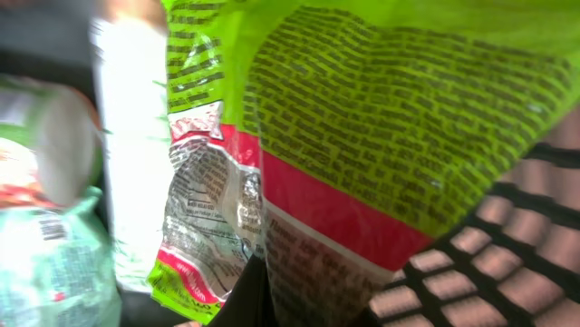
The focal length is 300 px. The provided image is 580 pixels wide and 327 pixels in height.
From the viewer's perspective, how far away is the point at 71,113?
174 millimetres

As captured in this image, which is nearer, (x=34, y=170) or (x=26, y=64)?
(x=34, y=170)

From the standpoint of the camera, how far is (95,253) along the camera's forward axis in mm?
206

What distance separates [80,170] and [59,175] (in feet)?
0.068

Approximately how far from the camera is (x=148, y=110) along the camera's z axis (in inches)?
7.76

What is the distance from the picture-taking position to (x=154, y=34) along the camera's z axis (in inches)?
7.27

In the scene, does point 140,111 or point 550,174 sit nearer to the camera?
point 550,174

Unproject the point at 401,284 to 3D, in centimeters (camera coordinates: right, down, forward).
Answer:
(6.9, 7.6, 18.5)

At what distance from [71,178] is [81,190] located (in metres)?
0.014

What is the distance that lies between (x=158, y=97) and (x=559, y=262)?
24.2 cm

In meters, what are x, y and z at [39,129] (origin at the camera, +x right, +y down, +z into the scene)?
(-0.126, -0.017, 0.145)

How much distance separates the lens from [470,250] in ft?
0.590

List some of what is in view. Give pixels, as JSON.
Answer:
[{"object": "lime-green snack bag", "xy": [381, 118]}]

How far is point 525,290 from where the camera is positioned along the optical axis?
144 mm

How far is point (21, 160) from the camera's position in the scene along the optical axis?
142mm

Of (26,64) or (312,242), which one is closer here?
(312,242)

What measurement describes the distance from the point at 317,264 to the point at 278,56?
2.56 inches

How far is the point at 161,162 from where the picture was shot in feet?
0.669
